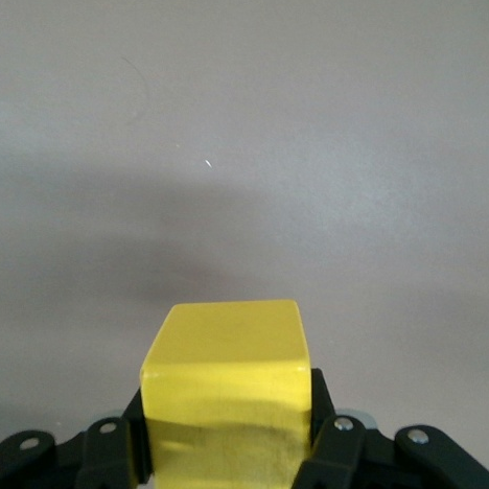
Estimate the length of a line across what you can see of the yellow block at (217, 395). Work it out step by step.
Physical span ≈ 4.9 cm
Endpoints: (142, 398), (309, 393)
Apparent span = √((309 - 142)² + (398 - 393)²) = 167 px
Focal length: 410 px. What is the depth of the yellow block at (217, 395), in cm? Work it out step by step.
Distance = focal length × physical span / apparent span = 410 × 4.9 / 167 = 12.0 cm
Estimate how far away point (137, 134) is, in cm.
35.0
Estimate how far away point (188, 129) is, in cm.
35.0
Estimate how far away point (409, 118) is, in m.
0.35
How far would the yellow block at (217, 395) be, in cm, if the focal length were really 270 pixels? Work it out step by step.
Distance = focal length × physical span / apparent span = 270 × 4.9 / 167 = 7.9 cm
